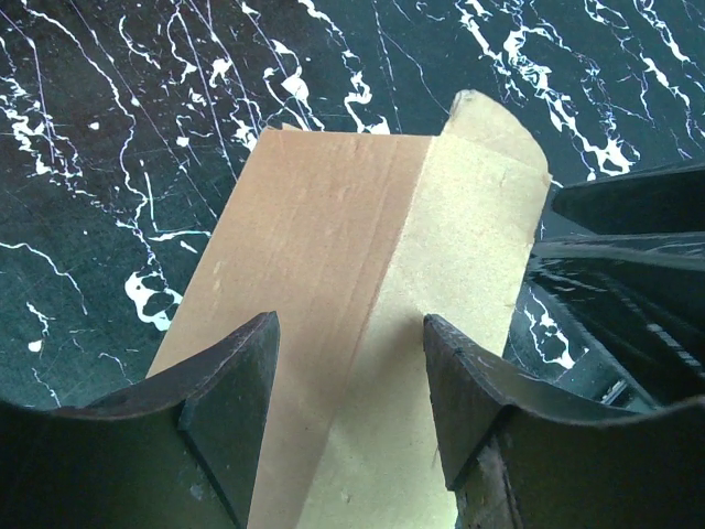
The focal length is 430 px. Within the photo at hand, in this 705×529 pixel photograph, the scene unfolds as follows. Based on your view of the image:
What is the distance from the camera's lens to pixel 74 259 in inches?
9.09

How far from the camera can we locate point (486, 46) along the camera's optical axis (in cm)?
31.7

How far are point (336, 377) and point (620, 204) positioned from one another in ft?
0.470

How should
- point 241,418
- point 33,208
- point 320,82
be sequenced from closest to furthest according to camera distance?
1. point 241,418
2. point 33,208
3. point 320,82

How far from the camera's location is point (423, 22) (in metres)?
0.308

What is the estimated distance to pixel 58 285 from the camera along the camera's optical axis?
0.745 ft

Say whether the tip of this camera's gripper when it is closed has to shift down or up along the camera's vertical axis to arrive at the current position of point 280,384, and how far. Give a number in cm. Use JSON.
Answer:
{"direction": "down", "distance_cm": 2.3}

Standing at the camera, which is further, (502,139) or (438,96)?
(438,96)

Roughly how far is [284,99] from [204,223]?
0.313 feet

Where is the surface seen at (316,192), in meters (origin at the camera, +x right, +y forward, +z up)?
(-0.016, 0.184, 0.033)

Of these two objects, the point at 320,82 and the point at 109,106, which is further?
the point at 320,82

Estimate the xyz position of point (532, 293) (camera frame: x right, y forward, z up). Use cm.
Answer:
(12.0, 28.8, -1.7)

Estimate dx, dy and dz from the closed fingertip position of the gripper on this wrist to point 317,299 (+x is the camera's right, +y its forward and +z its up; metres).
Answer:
(-0.012, 0.014, 0.008)

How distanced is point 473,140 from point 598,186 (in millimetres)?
63

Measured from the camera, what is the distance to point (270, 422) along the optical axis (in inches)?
6.04

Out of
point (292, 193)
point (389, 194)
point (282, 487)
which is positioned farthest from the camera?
point (292, 193)

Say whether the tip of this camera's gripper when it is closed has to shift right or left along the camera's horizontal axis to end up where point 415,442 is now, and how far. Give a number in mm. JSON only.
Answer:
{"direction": "right", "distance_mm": 23}

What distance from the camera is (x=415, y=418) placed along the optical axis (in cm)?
14.9

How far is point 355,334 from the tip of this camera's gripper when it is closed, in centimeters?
0.4

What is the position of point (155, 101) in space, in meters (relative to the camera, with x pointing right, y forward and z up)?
(-0.119, 0.256, 0.100)

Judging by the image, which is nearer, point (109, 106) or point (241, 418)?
point (241, 418)

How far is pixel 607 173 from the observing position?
0.320m

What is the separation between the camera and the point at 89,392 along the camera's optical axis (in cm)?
22.1

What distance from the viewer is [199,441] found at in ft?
0.252

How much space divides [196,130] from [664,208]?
0.245 metres

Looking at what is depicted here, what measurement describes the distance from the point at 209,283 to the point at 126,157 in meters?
0.112
